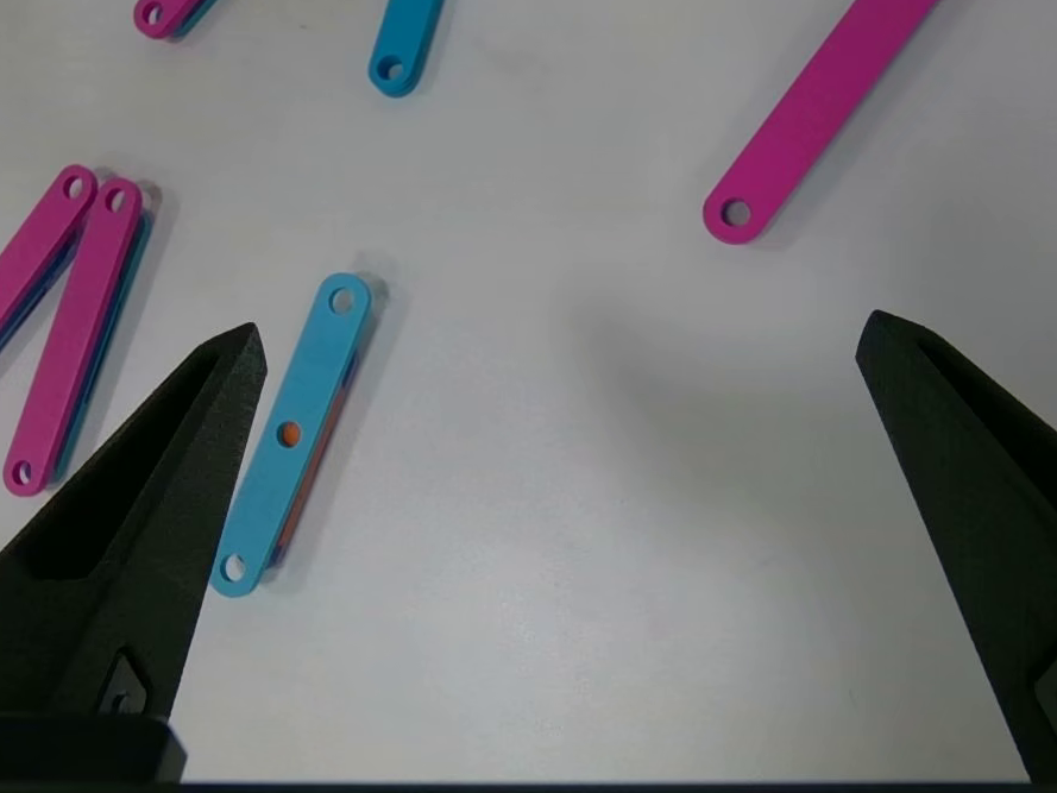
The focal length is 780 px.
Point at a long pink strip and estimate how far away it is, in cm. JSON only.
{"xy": [108, 235], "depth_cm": 29.8}
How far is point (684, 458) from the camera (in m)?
0.245
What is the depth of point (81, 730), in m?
0.065
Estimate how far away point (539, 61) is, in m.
0.274
